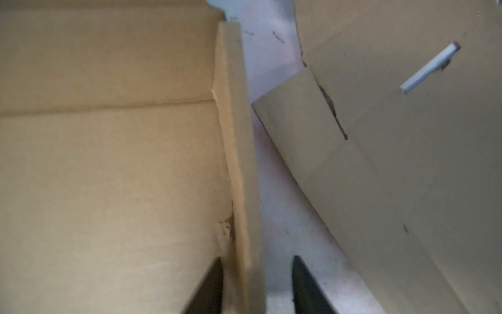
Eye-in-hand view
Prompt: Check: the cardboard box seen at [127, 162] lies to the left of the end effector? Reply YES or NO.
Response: YES

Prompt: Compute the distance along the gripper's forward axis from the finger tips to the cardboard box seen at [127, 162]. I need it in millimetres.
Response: Approximately 29 mm.

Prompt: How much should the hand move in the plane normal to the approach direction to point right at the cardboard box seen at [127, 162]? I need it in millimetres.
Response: Left: 71 mm, up: 43 mm.

